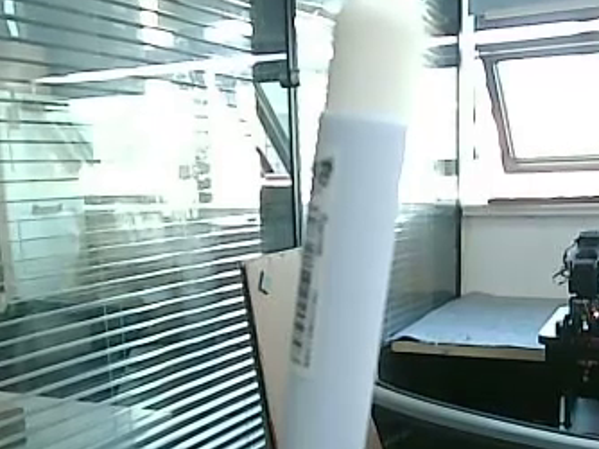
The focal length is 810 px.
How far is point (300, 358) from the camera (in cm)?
12.4
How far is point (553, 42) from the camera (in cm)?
176.5
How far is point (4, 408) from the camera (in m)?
0.916
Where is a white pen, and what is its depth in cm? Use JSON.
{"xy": [379, 33], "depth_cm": 10.9}
